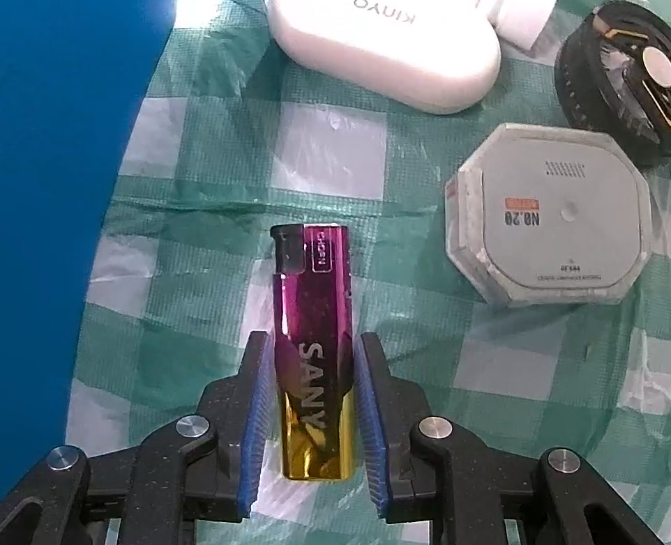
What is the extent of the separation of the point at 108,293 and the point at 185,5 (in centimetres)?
11.3

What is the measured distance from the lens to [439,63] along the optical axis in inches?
4.21

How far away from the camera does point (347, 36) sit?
0.355 feet

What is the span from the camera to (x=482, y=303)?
0.130 metres

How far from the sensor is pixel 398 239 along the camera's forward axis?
13.1 centimetres

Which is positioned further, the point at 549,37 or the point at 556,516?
the point at 549,37

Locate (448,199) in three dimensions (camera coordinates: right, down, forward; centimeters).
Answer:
(3.4, -2.1, 12.4)

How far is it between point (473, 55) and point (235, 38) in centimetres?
8.4

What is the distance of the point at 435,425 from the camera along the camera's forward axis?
0.266 feet

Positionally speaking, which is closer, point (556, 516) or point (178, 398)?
point (556, 516)

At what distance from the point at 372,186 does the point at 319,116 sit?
0.029m

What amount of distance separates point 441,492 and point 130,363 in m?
0.112

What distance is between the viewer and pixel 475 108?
0.428 ft

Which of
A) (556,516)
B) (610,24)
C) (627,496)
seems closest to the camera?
(556,516)

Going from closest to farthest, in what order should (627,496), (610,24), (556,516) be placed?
(556,516) < (610,24) < (627,496)

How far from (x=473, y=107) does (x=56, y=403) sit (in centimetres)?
17.8

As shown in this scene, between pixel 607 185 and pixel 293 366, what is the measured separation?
106 millimetres

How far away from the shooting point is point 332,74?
124 millimetres

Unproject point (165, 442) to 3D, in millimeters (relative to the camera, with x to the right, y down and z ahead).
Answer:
(-32, 33, 73)

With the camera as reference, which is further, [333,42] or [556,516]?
[333,42]

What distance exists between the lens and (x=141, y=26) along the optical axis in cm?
11.7

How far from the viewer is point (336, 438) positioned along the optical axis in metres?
0.116

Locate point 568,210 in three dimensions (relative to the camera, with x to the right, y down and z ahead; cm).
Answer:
(6.7, -1.6, 10.9)
